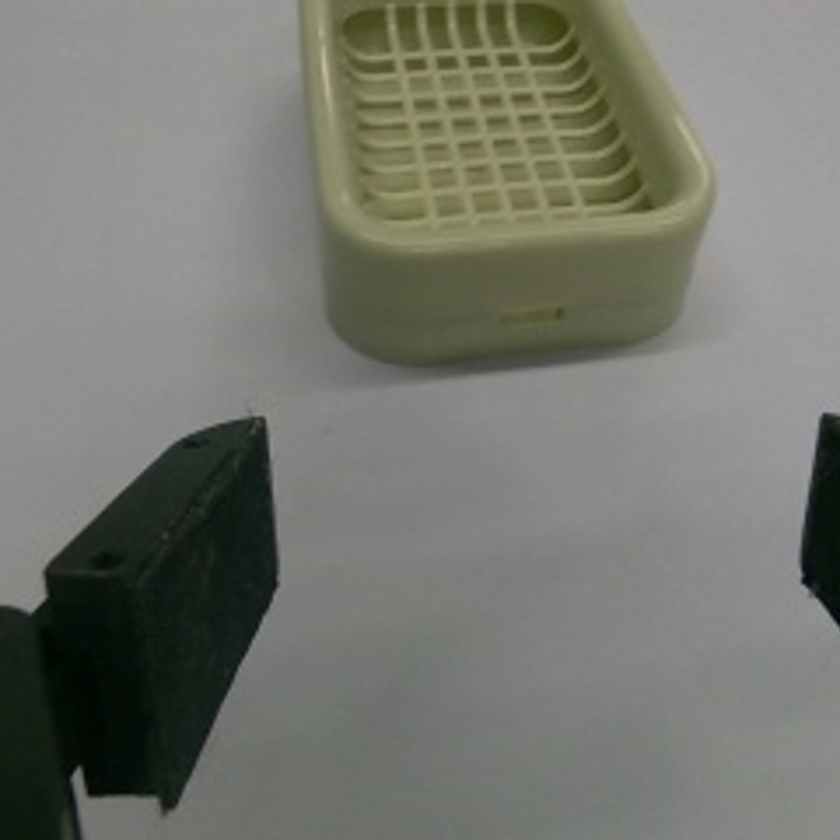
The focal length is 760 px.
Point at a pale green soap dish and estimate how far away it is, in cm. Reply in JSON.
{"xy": [516, 180], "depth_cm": 18.4}
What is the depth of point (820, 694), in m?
0.134
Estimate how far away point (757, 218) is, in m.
0.204
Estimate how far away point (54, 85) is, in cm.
22.2
